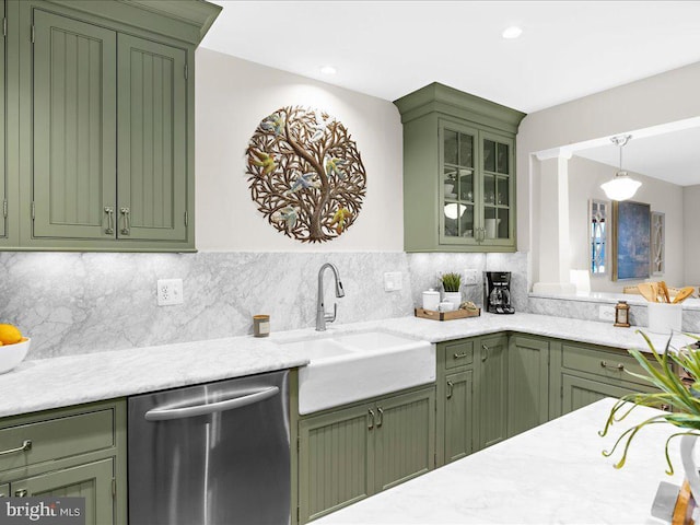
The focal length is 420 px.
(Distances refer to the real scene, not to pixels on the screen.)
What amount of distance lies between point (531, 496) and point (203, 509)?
4.37ft

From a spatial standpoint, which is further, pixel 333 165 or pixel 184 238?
pixel 333 165

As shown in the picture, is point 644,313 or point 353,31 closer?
point 353,31

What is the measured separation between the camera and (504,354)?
9.17ft

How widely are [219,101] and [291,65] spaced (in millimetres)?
491

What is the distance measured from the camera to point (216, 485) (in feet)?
5.42

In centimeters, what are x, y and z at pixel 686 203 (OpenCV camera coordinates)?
(564, -98, 707)

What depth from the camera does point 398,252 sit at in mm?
3066

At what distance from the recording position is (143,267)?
2.10 m

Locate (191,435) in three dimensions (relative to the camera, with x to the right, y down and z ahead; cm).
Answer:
(-60, 66, 161)

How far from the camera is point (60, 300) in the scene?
74.6 inches

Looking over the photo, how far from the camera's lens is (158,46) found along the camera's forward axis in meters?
1.89

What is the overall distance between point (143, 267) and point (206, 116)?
0.87 m

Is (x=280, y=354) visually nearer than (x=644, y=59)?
Yes

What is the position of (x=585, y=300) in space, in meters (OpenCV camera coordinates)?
(1.68, 0.27, 3.00)

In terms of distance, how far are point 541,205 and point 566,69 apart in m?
1.12

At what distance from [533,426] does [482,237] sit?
4.34 ft

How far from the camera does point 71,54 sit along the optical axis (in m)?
1.69

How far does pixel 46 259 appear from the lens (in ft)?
6.13

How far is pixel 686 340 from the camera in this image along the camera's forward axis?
7.47 feet

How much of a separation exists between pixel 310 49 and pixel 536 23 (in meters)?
1.16

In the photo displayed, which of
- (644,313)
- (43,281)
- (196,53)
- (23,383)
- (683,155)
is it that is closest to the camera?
(23,383)

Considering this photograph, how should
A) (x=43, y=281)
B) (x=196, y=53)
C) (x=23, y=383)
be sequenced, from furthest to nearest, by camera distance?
(x=196, y=53), (x=43, y=281), (x=23, y=383)
